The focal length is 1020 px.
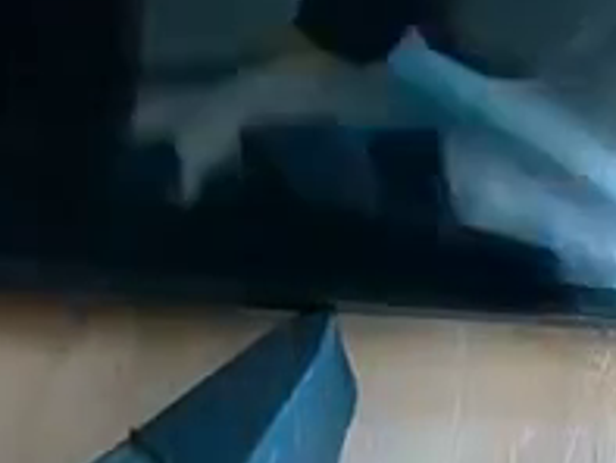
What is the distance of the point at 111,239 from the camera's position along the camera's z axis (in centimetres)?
11.0

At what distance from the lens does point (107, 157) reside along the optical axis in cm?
11.1

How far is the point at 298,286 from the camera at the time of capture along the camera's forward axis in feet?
0.38

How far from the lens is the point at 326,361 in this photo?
0.10 m

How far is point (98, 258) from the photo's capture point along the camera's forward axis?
4.32 inches

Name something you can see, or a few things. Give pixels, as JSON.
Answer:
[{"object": "phone", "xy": [439, 98]}]

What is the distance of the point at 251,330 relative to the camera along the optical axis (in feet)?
0.38

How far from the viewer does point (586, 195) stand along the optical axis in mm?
129

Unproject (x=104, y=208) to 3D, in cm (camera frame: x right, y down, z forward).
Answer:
(-2.1, -0.3, 11.0)

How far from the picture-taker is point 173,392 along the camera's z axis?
10.9 cm

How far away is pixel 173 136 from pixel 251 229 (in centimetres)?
1.3

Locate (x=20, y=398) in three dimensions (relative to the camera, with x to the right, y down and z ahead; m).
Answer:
(-0.027, 0.016, 0.103)

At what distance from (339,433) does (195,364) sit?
0.02m
